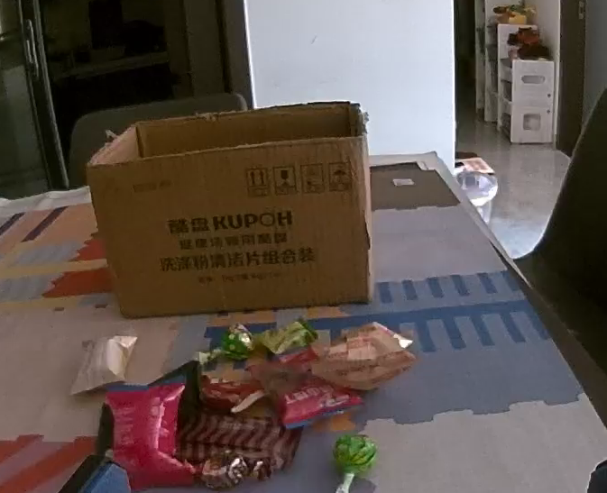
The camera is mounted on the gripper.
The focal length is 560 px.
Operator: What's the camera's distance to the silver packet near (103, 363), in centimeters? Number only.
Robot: 39.4
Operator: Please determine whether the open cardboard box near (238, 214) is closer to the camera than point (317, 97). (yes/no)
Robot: Yes
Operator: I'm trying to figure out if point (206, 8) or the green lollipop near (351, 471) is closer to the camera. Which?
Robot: green lollipop near (351, 471)
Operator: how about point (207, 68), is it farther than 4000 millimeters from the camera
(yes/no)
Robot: No
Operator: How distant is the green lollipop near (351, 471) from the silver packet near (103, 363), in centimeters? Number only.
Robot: 20.8
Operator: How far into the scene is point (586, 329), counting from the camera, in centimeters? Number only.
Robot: 77.2
